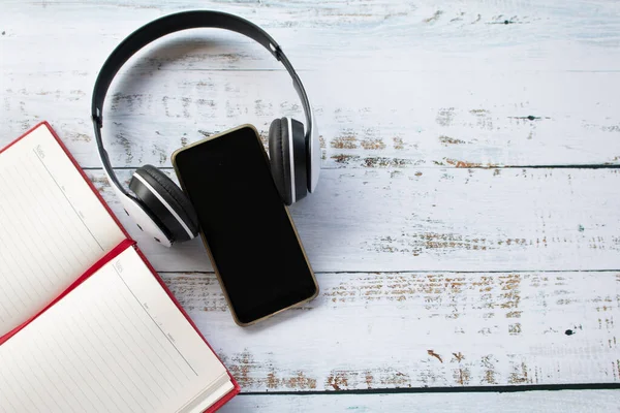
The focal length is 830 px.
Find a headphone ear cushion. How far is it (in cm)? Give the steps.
Pixel: (280, 158)
Opposite edges: (276, 119), (285, 203)
Span in the image = √((285 - 276)² + (203 - 119)²) = 84 px
True span ≈ 6.9 cm
Distance from the camera = focal length · true span / span in the image = 830 · 6.9 / 84 = 68.2 cm
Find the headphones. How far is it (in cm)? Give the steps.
Pixel: (155, 184)
Opposite edges: (105, 173), (306, 97)
Span in the image = √((306 - 105)² + (173 - 97)²) = 215 px
True span ≈ 17.1 cm
Distance from the camera = focal length · true span / span in the image = 830 · 17.1 / 215 = 66.0 cm
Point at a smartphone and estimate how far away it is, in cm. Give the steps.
Pixel: (246, 224)
Opposite edges: (211, 137), (279, 311)
Span in the image = √((279 - 211)² + (311 - 137)²) = 187 px
True span ≈ 15.9 cm
Distance from the camera = focal length · true span / span in the image = 830 · 15.9 / 187 = 70.6 cm
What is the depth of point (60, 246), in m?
0.690
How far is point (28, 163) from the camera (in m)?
0.703
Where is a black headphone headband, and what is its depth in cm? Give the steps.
Pixel: (176, 27)
Opposite edges: (97, 78), (275, 41)
Span in the image = √((275 - 97)² + (78 - 41)²) = 182 px
True span ≈ 15.5 cm
Distance from the camera = focal length · true span / span in the image = 830 · 15.5 / 182 = 70.7 cm
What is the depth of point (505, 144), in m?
0.742
